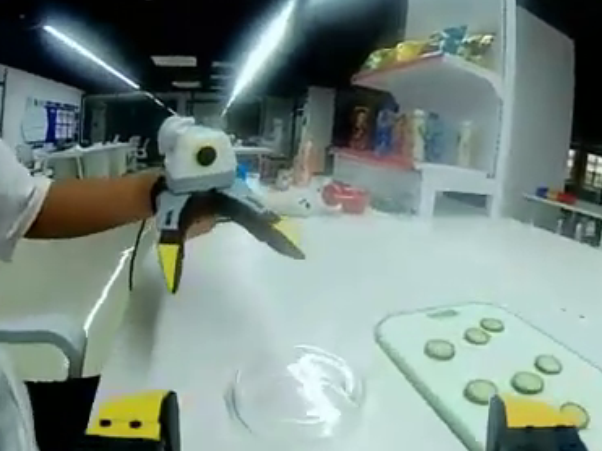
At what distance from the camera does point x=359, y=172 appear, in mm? 1348 millimetres from the camera.
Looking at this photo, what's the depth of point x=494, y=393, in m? That's 0.231 metres.
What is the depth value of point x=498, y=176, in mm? It's roughly 1069 millimetres from the lens.
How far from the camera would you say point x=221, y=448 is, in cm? It's roughly 19.2 centimetres from the lens.
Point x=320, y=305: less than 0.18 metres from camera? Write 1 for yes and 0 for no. 0
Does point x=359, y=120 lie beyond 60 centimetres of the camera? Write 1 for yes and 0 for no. 1
